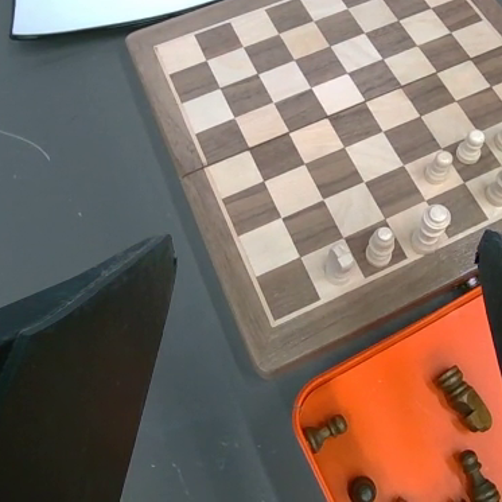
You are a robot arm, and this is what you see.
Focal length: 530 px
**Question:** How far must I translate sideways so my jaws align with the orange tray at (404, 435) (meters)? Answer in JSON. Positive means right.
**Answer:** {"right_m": 0.048}

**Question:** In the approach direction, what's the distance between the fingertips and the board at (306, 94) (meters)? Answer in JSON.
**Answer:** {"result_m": 0.218}

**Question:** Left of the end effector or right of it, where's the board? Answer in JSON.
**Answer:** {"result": "left"}

